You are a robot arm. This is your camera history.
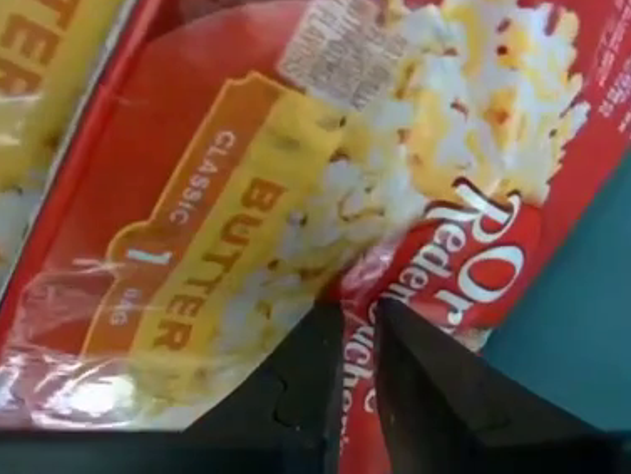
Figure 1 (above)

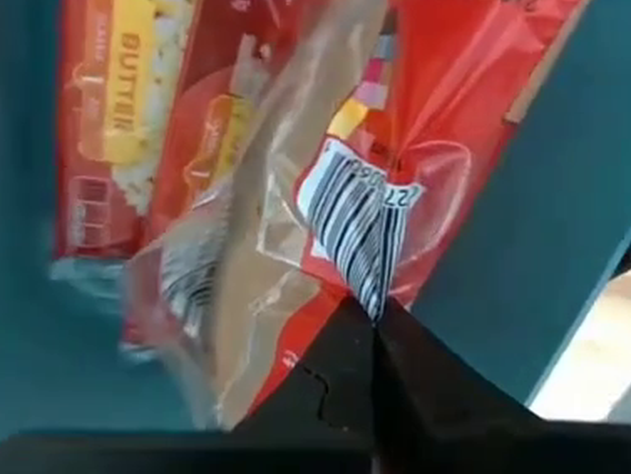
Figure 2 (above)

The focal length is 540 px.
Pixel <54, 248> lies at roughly 0.231 meters from the camera.
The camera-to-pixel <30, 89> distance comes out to 0.203 meters.
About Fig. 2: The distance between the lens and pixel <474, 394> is 0.067 meters.
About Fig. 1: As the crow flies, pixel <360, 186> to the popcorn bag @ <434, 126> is 0.016 meters.
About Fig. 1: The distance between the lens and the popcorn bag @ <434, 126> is 0.092 meters.
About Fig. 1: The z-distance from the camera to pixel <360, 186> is 0.093 meters.
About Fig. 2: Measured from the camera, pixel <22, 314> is 0.215 meters away.
